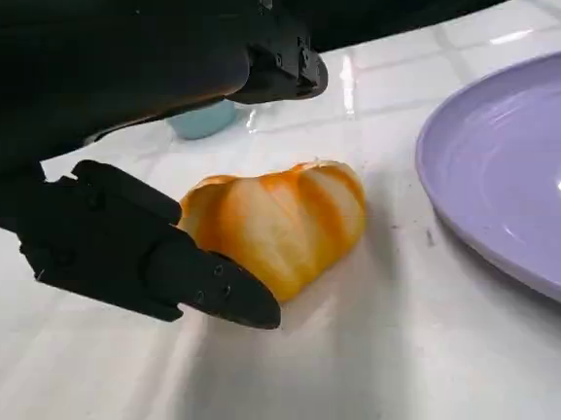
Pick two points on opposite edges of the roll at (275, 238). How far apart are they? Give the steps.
True size ≈ 5.8 cm
Opposite edges: (266, 174), (284, 301)
Size in pixels = sqrt((284 - 266)^2 + (301 - 174)^2) = 128 px
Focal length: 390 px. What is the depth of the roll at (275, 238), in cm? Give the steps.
Depth = focal length * true size / size in pixels = 390 * 5.8 / 128 = 17.7 cm
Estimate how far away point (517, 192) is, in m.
0.183
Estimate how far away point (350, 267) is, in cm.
18.5
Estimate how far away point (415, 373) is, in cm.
13.6
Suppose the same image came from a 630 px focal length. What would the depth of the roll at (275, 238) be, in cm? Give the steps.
Depth = focal length * true size / size in pixels = 630 * 5.8 / 128 = 28.5 cm
